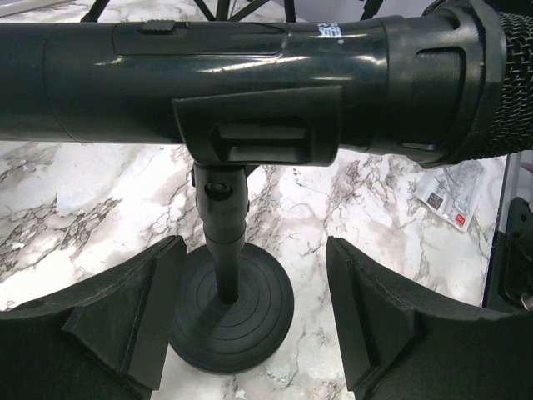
> Which direction, right or left, would you tug the microphone to get it farther from the middle of the image?
Right.
> Cutting the print down the middle and keeping only the right piece, would you still have most of the microphone?
Yes.
